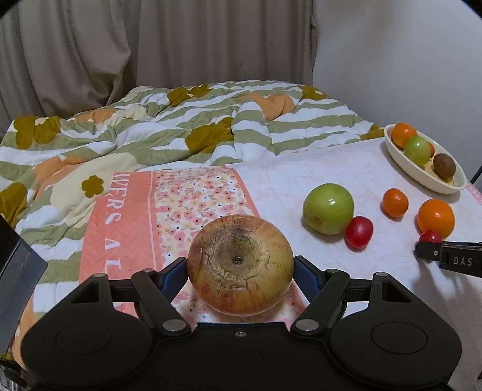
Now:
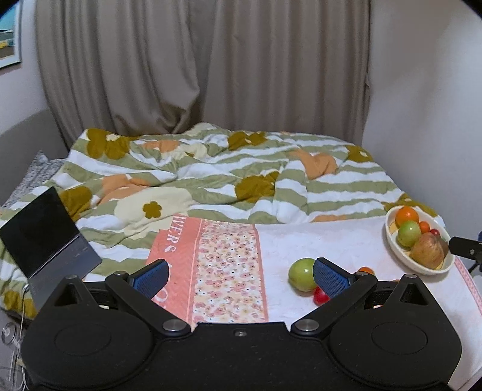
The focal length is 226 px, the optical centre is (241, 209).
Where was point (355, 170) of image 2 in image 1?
[316, 107]
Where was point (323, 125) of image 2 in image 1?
[269, 69]
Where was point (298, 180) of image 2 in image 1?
[257, 120]
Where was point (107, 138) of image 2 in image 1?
[36, 123]
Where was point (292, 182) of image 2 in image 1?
[251, 123]
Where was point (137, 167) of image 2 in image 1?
[70, 145]
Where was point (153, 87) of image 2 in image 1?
[80, 58]
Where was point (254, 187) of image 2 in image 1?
[208, 135]
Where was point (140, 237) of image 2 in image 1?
[85, 222]
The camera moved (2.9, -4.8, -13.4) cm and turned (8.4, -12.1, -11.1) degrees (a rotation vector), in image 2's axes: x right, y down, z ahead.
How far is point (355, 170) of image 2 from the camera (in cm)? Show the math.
Match in image 1: (316, 107)
Lens distortion: too large to triangulate
Estimated depth ≈ 96.6 cm
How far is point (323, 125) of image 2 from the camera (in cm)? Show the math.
Match in image 1: (269, 69)
Lens distortion: too large to triangulate
Estimated depth ≈ 146.0 cm
